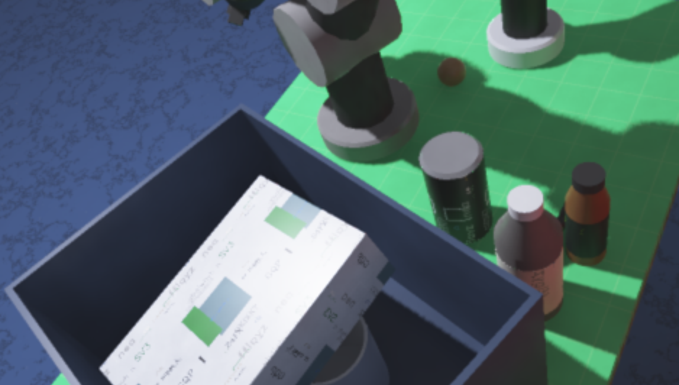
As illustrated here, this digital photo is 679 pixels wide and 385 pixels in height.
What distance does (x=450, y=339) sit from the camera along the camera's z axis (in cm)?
65.9

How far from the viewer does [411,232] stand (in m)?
0.582

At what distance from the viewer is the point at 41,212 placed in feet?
7.298

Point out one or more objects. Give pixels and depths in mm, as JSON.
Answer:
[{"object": "bottle", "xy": [532, 246], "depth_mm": 559}]

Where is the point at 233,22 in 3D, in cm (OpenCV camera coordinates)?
(-15.3, -24.8, 97.2)

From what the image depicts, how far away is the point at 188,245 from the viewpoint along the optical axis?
0.761m

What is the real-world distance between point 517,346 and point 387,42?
1.372 ft

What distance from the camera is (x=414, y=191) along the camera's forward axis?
2.637ft

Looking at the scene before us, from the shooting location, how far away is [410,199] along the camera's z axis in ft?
2.618

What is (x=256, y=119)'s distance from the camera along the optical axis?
0.703 m

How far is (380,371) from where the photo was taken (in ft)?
2.022

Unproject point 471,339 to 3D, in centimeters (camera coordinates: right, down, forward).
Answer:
(13.5, 15.0, 65.3)
